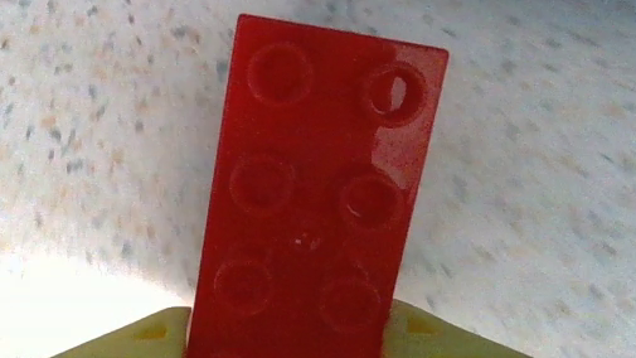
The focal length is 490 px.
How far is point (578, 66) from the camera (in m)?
0.107
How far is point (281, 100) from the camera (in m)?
0.072
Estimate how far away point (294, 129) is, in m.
0.073
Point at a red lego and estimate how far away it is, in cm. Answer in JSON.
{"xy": [329, 109], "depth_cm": 7.2}
